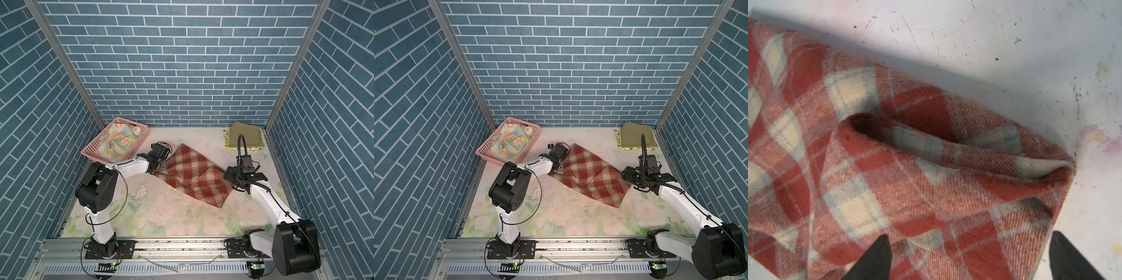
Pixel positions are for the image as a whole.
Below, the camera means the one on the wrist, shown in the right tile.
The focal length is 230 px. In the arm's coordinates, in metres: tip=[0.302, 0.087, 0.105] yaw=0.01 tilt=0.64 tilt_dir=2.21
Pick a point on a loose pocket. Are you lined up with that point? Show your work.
Loose pocket: at (936, 145)
Where the gripper would land, going straight down: (994, 208)
Offset right in the image ≈ -0.037 m
Offset up in the image ≈ 0.034 m
Image right, in the arm's axes = (cos(yaw), sin(yaw)) = (cos(0.01), sin(0.01)) = (1.000, 0.010)
Image up, in the arm's axes = (-sin(yaw), cos(yaw)) = (-0.010, 1.000)
Move = offset right * image right + offset up * image up = -0.037 * (1.000, 0.010) + 0.034 * (-0.010, 1.000) = (-0.037, 0.034) m
Goal = tip + move = (0.302, 0.087) + (-0.037, 0.034) = (0.265, 0.121) m
Length of the move = sqrt((-0.037)^2 + 0.034^2) = 0.050 m
Lined up (within 0.02 m)? 0.050 >= 0.02, so no
